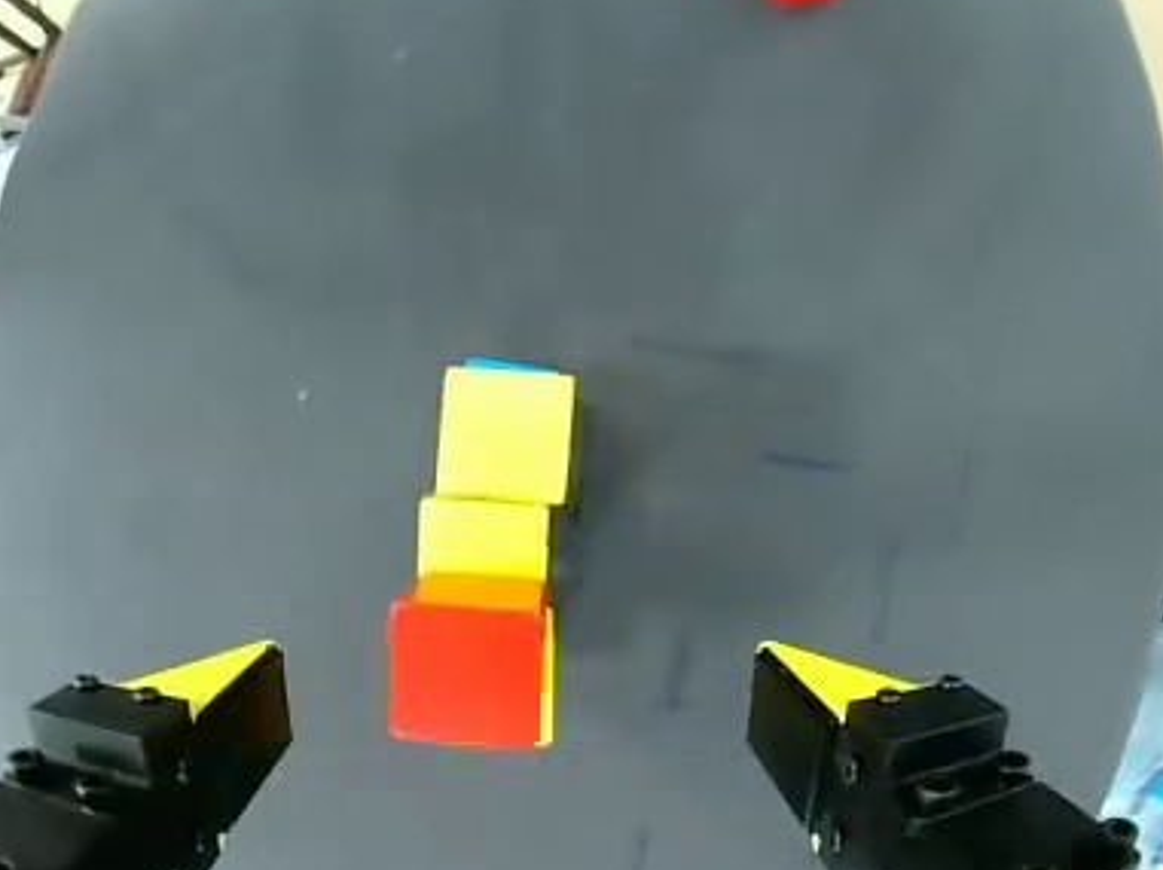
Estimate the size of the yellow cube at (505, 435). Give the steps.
True size ≈ 3.1 cm
Edge pixels: (439, 430), (573, 441)
Size in the image = sqrt((573 - 439)^2 + (441 - 430)^2) = 134 px
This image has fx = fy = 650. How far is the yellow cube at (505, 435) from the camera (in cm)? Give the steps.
Depth = focal length * true size / size in the image = 650 * 3.1 / 134 = 15.0 cm
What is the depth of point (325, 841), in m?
0.237
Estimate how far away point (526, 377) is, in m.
0.150
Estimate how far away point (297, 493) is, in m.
0.241
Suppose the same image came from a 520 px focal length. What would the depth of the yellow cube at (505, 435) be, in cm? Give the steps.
Depth = focal length * true size / size in the image = 520 * 3.1 / 134 = 12.0 cm
